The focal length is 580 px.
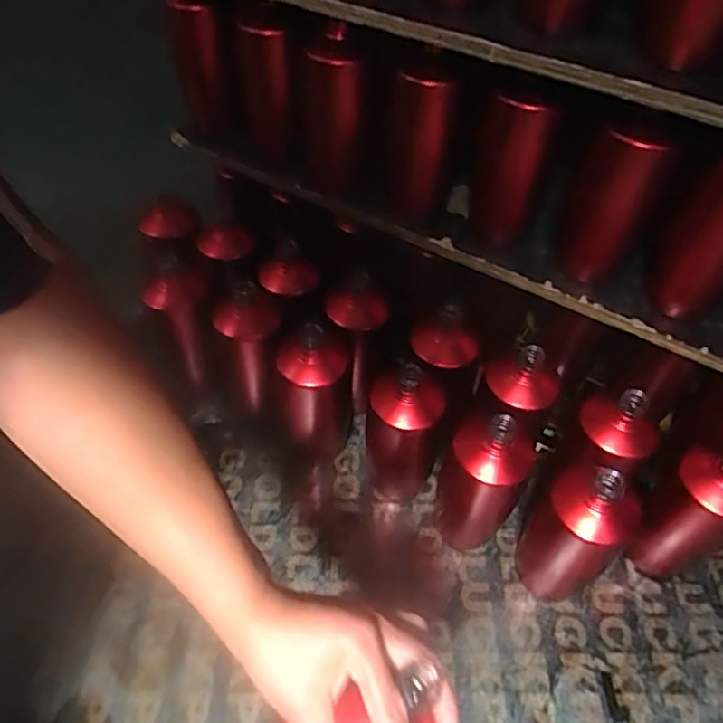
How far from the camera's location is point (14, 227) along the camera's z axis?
267mm

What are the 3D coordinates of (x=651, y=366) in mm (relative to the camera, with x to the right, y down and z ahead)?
(381, 6, 762)

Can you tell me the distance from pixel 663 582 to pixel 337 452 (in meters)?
0.40

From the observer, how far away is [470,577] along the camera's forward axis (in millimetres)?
648

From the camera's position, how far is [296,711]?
340 millimetres

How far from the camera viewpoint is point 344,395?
28.57 inches

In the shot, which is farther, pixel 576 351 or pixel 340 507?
pixel 576 351

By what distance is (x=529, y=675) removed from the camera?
23.14 inches

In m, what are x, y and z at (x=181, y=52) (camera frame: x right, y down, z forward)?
(-0.227, -0.391, 0.732)

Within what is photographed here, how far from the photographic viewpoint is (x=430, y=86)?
55.9 cm

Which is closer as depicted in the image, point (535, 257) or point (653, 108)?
point (653, 108)

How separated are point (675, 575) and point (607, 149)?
18.07 inches

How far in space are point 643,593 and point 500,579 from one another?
155 millimetres

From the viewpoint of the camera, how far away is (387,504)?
703mm

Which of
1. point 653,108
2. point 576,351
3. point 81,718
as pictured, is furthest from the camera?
point 576,351

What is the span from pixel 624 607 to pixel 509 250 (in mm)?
415

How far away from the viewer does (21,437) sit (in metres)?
0.33

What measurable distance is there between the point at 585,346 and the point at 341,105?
46.7cm

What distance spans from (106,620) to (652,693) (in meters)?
0.56

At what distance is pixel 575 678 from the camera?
58.7 centimetres

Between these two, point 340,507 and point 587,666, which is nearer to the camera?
point 587,666

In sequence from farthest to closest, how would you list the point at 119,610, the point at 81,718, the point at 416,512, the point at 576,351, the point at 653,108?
the point at 576,351 > the point at 416,512 > the point at 119,610 > the point at 81,718 > the point at 653,108

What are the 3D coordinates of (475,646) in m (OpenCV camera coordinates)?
(0.117, 0.293, 0.600)
